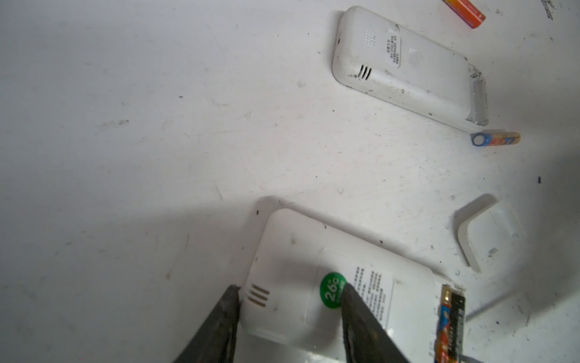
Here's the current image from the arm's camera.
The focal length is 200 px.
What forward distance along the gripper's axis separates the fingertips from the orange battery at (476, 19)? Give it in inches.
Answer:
7in.
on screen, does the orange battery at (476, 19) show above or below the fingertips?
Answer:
The orange battery at (476, 19) appears above the fingertips in the photo.
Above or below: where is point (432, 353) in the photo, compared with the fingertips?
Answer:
In the photo, point (432, 353) is below the fingertips.
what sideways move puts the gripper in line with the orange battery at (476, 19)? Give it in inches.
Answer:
Best guess: 7in to the right.
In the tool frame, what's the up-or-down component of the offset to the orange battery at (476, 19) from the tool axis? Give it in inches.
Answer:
Offset is 5in up.
